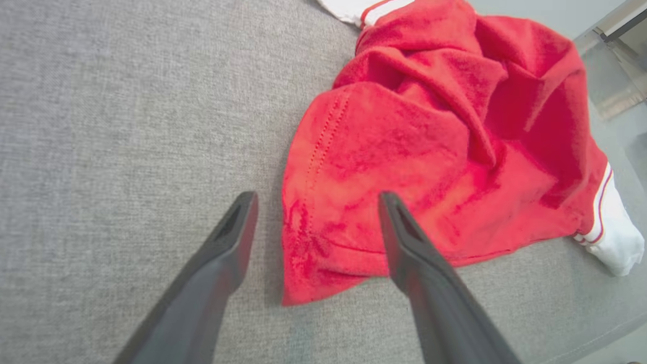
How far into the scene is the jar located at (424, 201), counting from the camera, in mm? jar not found
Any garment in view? yep
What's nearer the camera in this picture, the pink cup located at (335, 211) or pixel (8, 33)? not found
